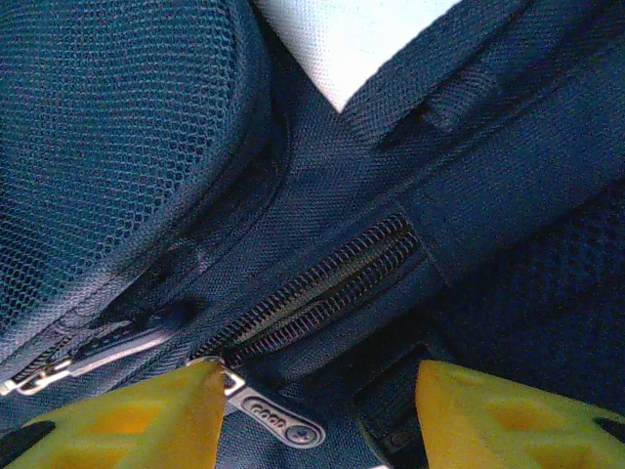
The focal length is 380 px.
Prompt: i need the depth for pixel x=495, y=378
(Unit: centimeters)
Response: Roughly 7.8 cm.

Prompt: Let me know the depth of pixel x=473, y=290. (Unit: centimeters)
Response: Maybe 9.0 cm.

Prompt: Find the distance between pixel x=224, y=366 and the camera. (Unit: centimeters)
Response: 9.4 cm.

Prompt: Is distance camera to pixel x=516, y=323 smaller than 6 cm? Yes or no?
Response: No

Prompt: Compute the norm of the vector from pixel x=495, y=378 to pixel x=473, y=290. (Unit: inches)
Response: Estimated: 0.8 in.

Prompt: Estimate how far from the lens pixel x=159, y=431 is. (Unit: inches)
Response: Estimated at 2.4 in.

